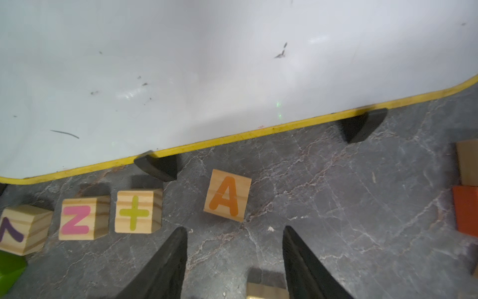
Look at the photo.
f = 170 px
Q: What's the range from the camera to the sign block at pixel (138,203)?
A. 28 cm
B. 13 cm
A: B
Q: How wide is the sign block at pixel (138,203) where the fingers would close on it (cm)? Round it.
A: 3 cm.
